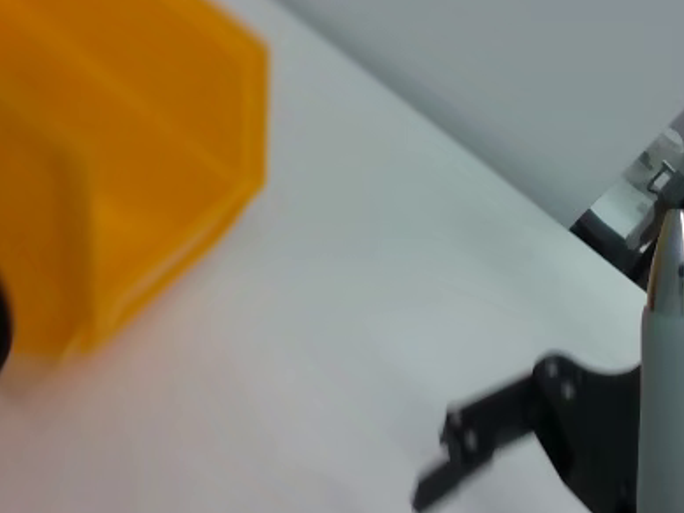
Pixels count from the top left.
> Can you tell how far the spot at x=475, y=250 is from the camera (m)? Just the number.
0.69
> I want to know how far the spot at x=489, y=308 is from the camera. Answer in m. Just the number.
0.65
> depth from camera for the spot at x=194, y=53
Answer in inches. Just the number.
19
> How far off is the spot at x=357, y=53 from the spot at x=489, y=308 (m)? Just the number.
0.25
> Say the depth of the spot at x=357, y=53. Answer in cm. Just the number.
79
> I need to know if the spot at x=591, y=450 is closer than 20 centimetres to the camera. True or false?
False.
